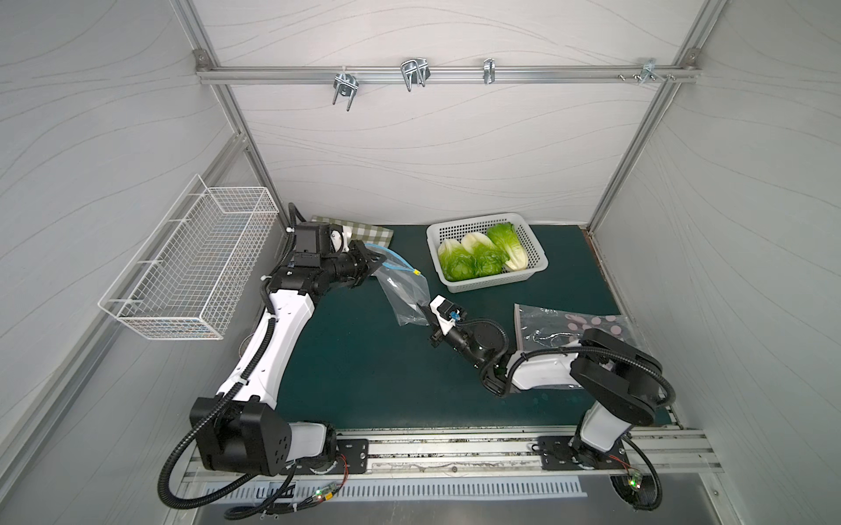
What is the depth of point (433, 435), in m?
0.793
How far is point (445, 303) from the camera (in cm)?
65.7
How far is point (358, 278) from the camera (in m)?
0.699
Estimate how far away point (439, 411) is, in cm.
82.2
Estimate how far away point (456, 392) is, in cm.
85.7
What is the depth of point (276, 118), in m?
0.932
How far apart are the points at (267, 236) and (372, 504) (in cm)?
65.1
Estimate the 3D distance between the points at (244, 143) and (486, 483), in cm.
110.4
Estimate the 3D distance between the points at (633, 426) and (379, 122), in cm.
92.0
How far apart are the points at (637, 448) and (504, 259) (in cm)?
58.5
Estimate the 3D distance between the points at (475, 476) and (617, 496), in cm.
31.3
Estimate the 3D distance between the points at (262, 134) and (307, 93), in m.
0.195
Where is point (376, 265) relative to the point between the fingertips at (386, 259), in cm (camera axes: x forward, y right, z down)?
-6.2, -1.4, 1.4
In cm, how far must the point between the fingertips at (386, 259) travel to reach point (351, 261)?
11.6
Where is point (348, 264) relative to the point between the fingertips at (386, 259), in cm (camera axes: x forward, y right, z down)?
-10.6, -6.4, 1.0
